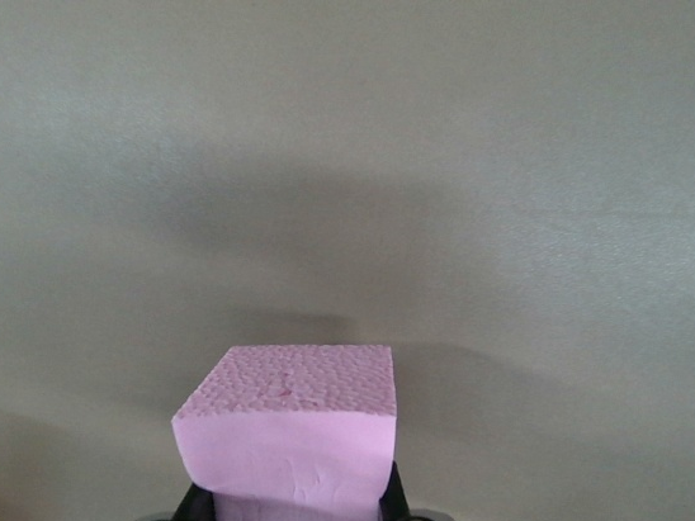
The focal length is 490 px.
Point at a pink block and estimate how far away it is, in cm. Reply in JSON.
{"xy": [284, 431], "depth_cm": 12.6}
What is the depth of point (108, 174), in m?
0.235
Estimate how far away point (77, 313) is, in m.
0.251
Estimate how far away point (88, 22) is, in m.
0.224
